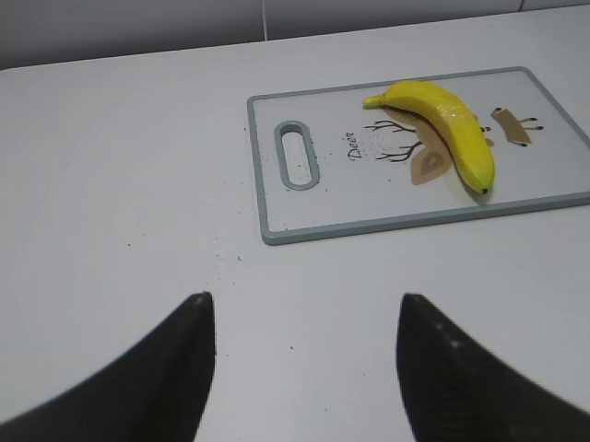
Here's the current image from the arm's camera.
Is the spot at (95, 160) nearer than 90 centimeters to the camera or not?
A) Yes
B) No

A

How far into the scene is the board at (267, 183), counting from the camera?
A) 29.4 centimeters
B) 120.7 centimeters
C) 47.1 centimeters
D) 75.4 centimeters

C

is the spot at (277, 395) nearer to camera compared to the spot at (324, 47)
A) No
B) Yes

B

please estimate depth for the spot at (16, 409)
A) 33.5 centimeters
B) 6.2 centimeters
C) 10.9 centimeters
D) 19.1 centimeters

A

